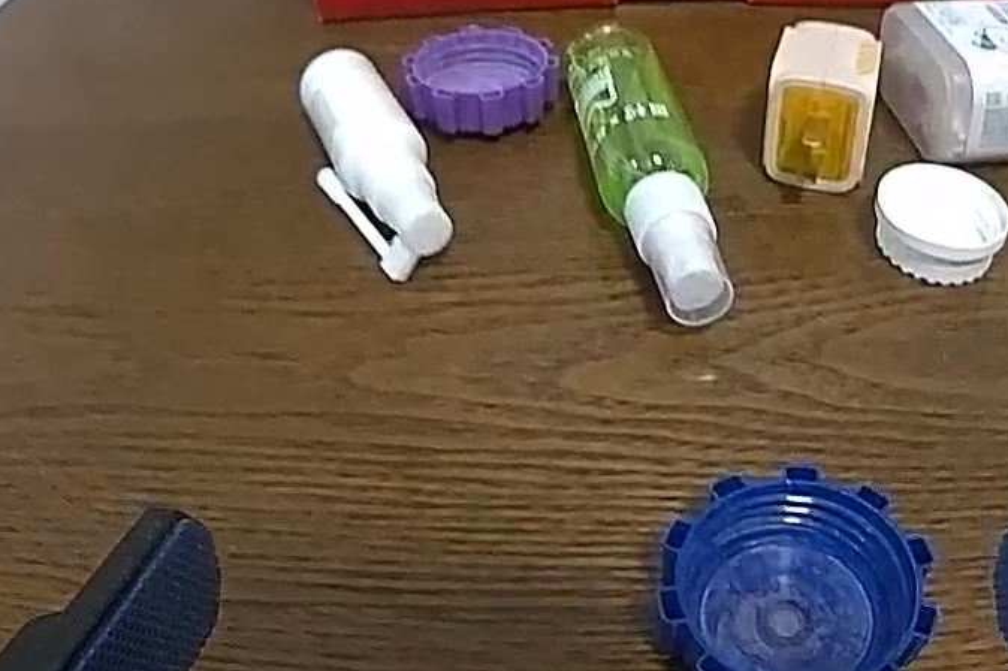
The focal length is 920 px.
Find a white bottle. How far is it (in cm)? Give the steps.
Position in the image: (373, 145)
Edge pixels: (339, 179), (416, 128)
Apparent size = sqrt((416 - 339)**2 + (179 - 128)**2) = 92 px
Real size ~ 2.8 cm
Distance = focal length * real size / apparent size = 920 * 2.8 / 92 = 28.0 cm
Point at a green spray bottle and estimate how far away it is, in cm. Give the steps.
Position in the image: (639, 138)
Edge pixels: (601, 198), (702, 153)
Apparent size = sqrt((702 - 601)**2 + (198 - 153)**2) = 111 px
Real size ~ 3.1 cm
Distance = focal length * real size / apparent size = 920 * 3.1 / 111 = 25.7 cm
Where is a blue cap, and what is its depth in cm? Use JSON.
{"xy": [797, 610], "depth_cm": 17.3}
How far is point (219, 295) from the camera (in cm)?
24.8
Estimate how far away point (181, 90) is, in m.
0.342
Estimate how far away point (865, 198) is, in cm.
28.5
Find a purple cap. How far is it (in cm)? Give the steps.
Position in the image: (473, 78)
Edge pixels: (401, 81), (554, 81)
Apparent size = 554 - 401 = 153 px
Real size ~ 5.2 cm
Distance = focal length * real size / apparent size = 920 * 5.2 / 153 = 31.3 cm
